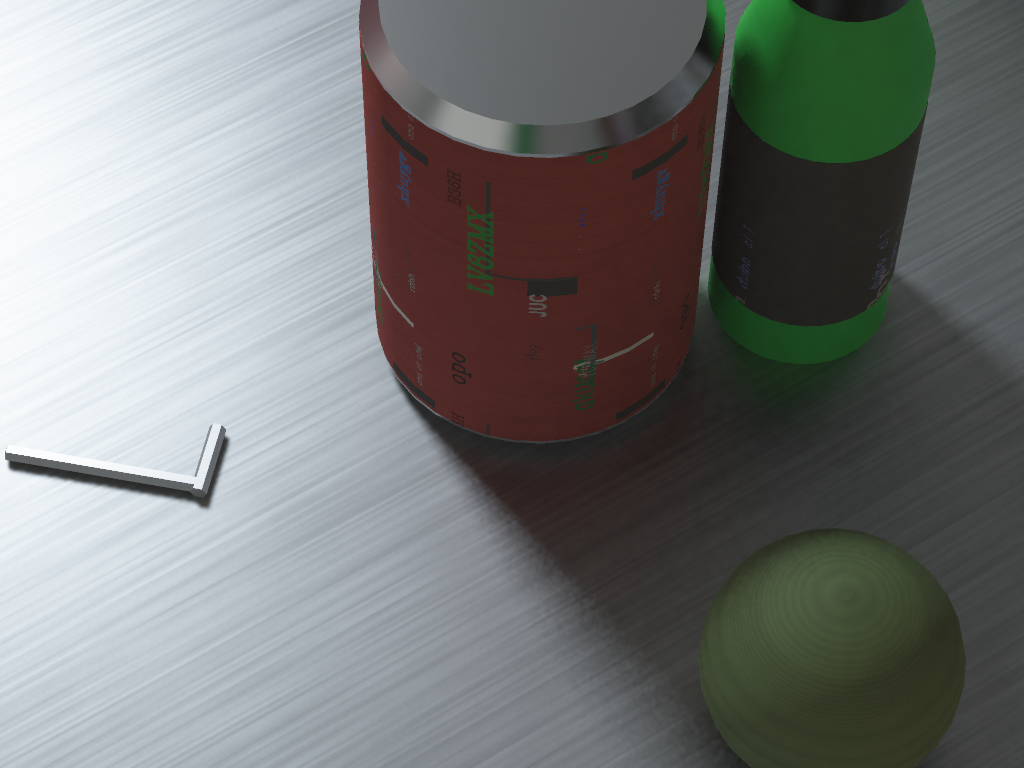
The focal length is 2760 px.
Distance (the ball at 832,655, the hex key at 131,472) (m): 0.171
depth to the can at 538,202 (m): 0.549
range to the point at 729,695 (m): 0.548
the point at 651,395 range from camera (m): 0.624
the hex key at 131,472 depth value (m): 0.616
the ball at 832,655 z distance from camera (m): 0.536
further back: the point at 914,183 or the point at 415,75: point at 914,183
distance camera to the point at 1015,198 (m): 0.666
